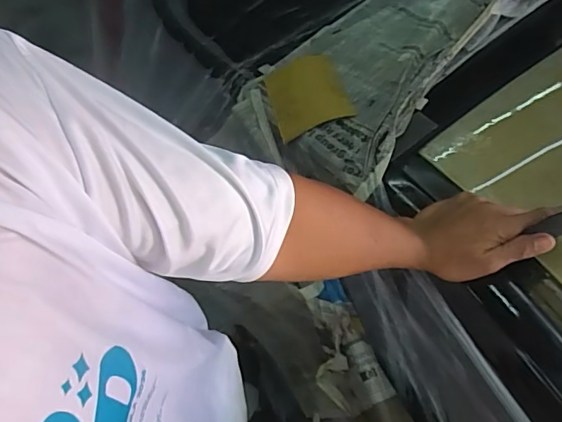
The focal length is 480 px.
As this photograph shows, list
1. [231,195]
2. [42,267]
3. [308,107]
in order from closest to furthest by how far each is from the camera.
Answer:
[42,267]
[231,195]
[308,107]

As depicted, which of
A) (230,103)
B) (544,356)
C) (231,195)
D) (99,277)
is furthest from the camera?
(230,103)

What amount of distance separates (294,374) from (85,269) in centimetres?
70.6

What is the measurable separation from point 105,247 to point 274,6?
2.422ft

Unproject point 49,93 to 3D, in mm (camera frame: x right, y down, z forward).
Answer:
(-106, -54, 222)

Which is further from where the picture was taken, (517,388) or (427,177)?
(427,177)

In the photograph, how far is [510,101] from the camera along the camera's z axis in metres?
0.594

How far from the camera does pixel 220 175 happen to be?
0.309 meters

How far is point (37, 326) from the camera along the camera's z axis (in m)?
0.216

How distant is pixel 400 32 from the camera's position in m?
0.706

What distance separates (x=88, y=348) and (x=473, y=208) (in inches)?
15.22

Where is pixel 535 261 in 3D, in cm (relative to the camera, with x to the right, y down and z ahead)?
(26.4, 5.3, 50.3)

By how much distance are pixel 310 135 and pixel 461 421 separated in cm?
39.4

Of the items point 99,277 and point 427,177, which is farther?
point 427,177

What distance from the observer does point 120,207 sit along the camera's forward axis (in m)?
0.261

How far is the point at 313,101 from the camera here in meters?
0.691

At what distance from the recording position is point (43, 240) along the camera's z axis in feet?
0.714

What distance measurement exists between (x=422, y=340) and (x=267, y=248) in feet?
1.030

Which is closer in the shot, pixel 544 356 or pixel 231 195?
pixel 231 195

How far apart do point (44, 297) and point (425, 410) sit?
1.693 ft

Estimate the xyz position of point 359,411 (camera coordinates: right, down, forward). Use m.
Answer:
(0.122, 0.313, 0.756)

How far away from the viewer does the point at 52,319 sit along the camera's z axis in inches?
8.82

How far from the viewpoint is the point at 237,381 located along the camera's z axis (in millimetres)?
531
